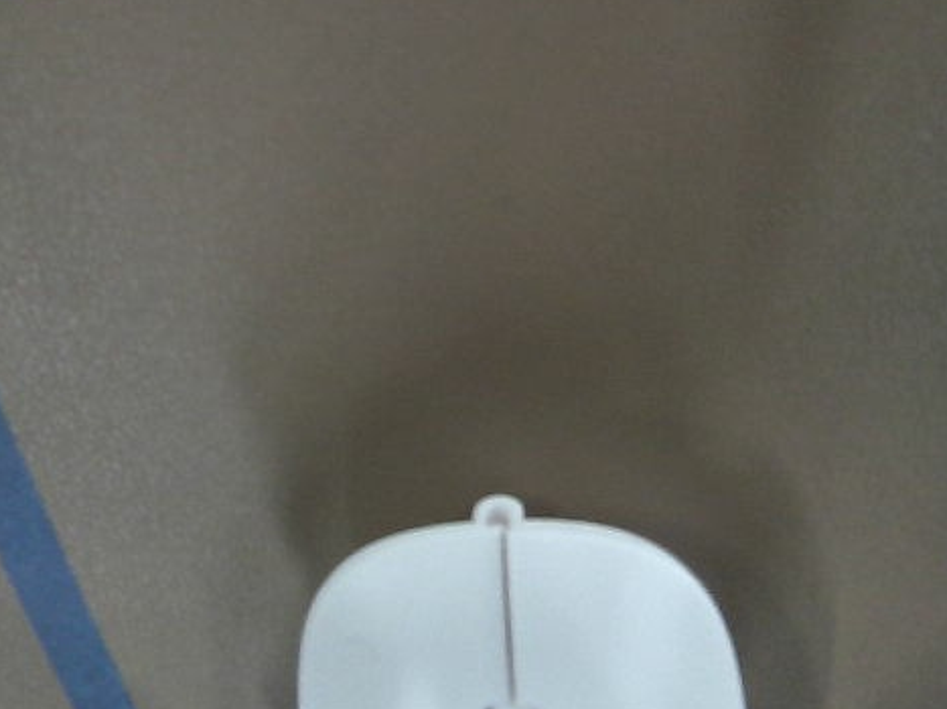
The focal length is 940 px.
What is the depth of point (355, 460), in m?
0.129
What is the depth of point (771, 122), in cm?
10.4
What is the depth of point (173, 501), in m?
0.134
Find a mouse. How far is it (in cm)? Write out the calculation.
Location: (520, 673)
Edge pixels: (299, 655), (737, 655)
Span in the image = 737 - 299 = 438 px
True span ≈ 5.6 cm
Depth = focal length * true span / span in the image = 940 * 5.6 / 438 = 12.0 cm
